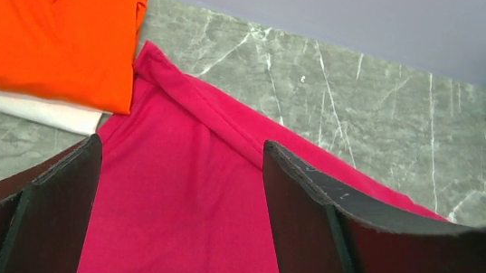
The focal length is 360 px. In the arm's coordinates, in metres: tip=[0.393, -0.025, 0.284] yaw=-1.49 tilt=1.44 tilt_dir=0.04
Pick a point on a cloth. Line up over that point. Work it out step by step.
Cloth: pixel (12, 21)
Spot straight below the gripper: (116, 249)
Offset right in the image ≈ -0.151 m
Offset up in the image ≈ 0.226 m
Image right, in the arm's axes = (cos(yaw), sin(yaw)) = (cos(-1.49), sin(-1.49)) = (0.081, -0.997)
Image up, in the arm's axes = (-sin(yaw), cos(yaw)) = (0.997, 0.081)
Move = offset right * image right + offset up * image up = -0.151 * (0.081, -0.997) + 0.226 * (0.997, 0.081) = (0.213, 0.169) m
Goal = tip + move = (0.393, -0.025) + (0.213, 0.169) = (0.606, 0.144) m
Length of the move = sqrt(0.213^2 + 0.169^2) = 0.272 m
Lined up to begin with (within 0.02 m)? 0.272 >= 0.02, so no
